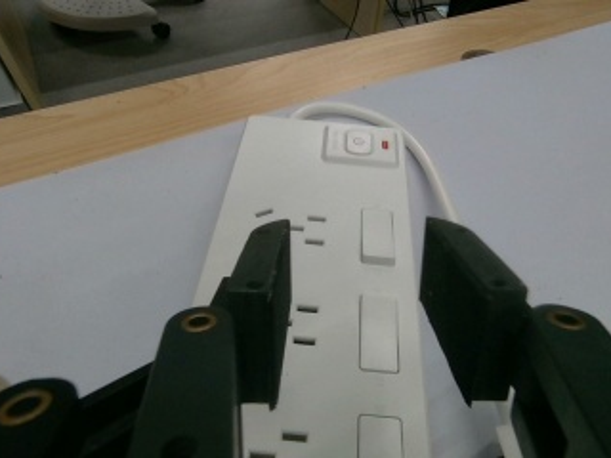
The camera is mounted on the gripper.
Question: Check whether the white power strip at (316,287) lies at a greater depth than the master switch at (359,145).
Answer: no

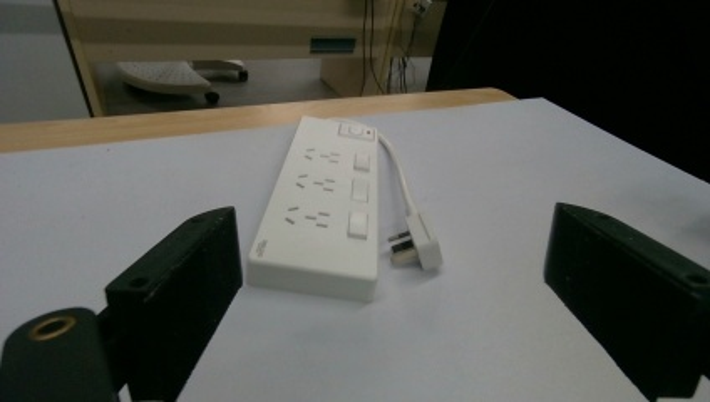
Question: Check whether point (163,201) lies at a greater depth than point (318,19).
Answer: no

